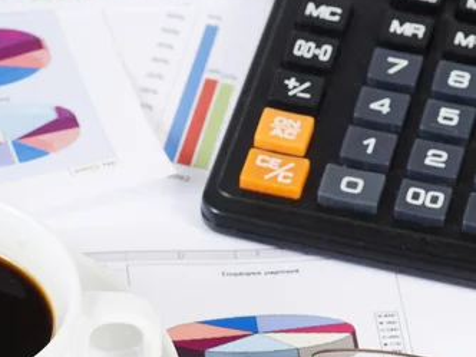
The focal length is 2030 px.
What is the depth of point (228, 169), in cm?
62.5
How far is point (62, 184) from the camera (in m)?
0.64
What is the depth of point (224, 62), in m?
0.68
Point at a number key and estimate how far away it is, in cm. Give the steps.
Location: (350, 189)
Endpoints: (320, 185), (380, 194)
Size in pixels = √((380 − 320)² + (194 − 185)²) = 61 px
Actual size ≈ 1.8 cm
Depth = focal length × actual size / size in pixels = 2030 × 1.8 / 61 = 59.9 cm
